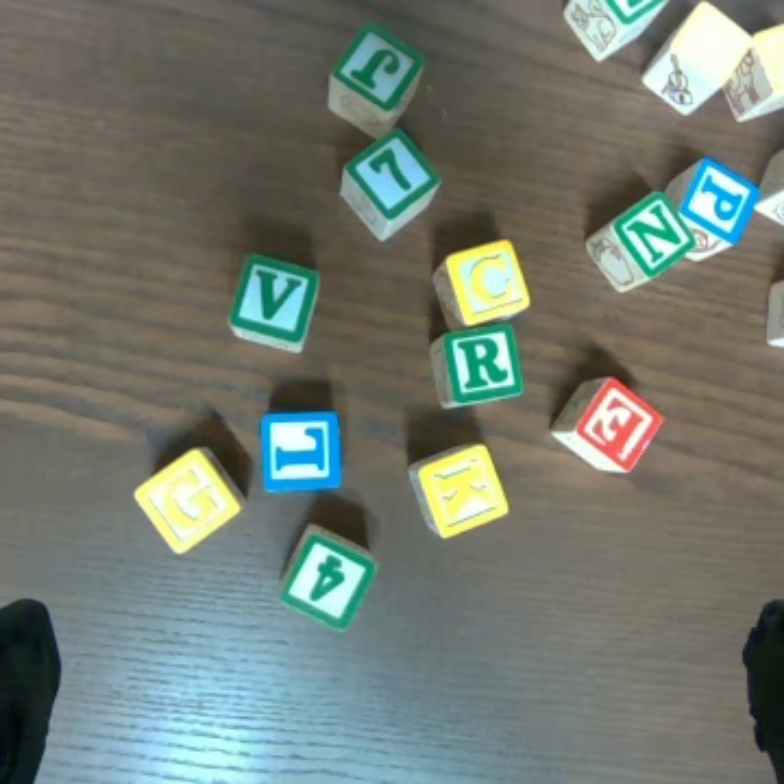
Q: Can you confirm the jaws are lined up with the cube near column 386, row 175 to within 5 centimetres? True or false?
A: true
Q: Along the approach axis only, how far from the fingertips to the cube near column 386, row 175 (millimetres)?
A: 229 millimetres
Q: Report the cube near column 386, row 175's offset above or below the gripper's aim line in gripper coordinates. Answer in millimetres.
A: up by 25 millimetres
